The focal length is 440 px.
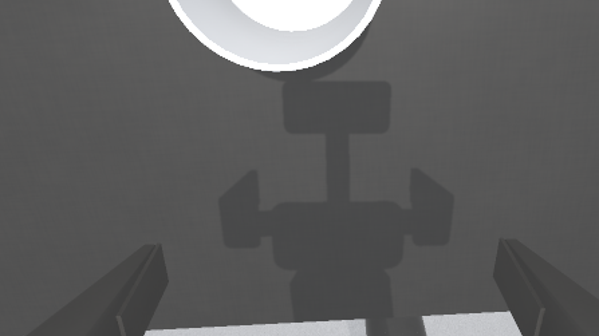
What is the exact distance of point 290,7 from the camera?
0.25 m

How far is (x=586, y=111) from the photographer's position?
0.27m

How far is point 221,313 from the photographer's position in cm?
37.0

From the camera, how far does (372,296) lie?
1.158 ft

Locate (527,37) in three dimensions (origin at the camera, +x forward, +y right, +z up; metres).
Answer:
(0.253, 0.137, 0.078)

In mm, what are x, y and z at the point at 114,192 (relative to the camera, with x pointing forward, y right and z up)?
(323, -128, -16)

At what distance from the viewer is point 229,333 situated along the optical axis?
4.640 ft

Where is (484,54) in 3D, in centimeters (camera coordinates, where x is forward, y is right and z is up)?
(25.9, 11.3, 7.0)

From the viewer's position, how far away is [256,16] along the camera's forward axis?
10.06 inches

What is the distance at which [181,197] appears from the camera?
32.1 centimetres

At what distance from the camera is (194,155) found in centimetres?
30.5

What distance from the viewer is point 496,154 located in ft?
0.95
